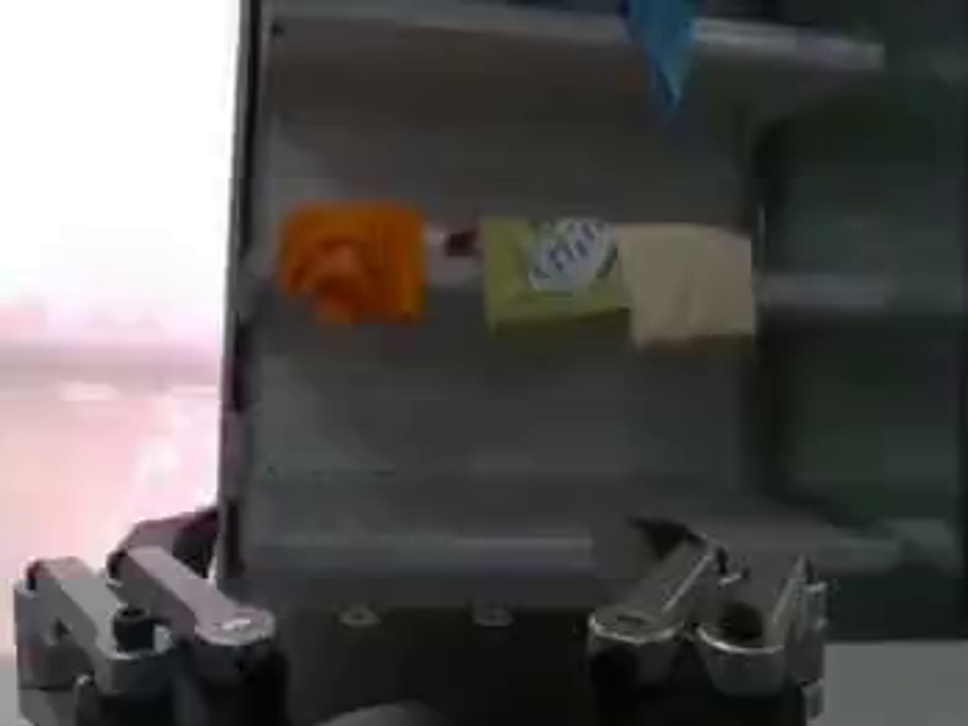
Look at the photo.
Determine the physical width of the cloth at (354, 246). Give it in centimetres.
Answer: 18.3 centimeters
